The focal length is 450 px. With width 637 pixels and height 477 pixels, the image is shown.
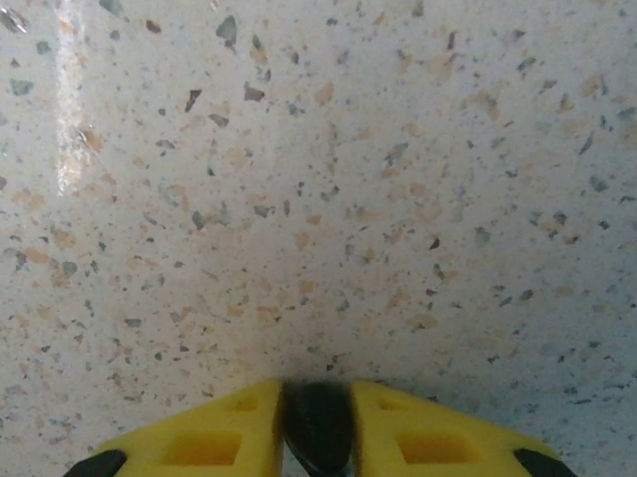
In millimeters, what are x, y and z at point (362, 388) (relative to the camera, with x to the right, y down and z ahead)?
(8, 28, 84)

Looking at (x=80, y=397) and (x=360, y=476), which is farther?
(x=80, y=397)

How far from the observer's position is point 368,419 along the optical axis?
2.85 inches

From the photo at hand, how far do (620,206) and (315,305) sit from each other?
56 millimetres

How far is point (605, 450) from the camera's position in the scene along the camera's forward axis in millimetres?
96

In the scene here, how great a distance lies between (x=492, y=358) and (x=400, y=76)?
0.06m

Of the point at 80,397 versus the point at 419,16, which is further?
the point at 80,397

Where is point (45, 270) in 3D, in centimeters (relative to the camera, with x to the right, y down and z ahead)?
(-5.3, 0.6, 8.4)

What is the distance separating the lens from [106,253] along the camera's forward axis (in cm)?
8.2

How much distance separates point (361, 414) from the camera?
0.07 metres

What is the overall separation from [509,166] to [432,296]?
27 millimetres

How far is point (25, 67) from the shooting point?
7.1 centimetres

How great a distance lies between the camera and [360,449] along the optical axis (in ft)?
0.24

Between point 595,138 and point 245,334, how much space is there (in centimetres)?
7.1

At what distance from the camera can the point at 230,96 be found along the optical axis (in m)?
0.07

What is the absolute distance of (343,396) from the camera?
91mm

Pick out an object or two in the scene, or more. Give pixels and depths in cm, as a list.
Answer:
- bench [285, 130]: 7.4 cm
- earbud [319, 432]: 8.1 cm
